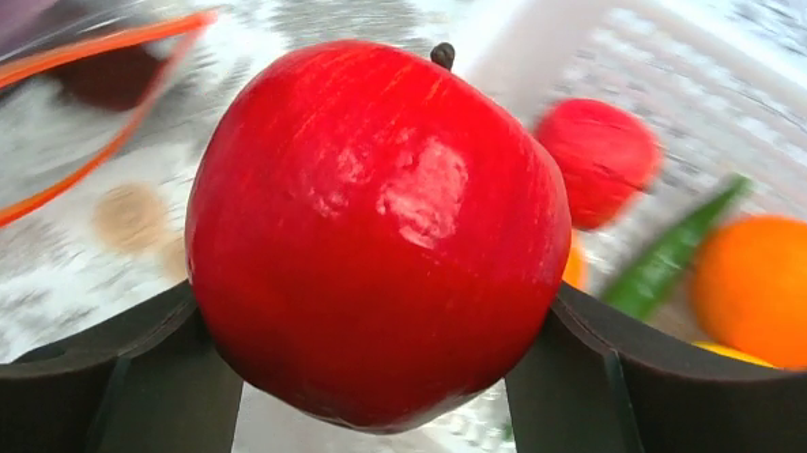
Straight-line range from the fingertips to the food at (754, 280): 20.4 cm.
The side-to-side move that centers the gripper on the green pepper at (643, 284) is 13.9 cm to the right.
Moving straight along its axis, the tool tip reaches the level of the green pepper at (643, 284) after 6.0 cm.
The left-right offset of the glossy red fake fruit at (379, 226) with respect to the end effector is 0.1 cm to the right.
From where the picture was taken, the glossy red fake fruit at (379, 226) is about 8.3 cm away.
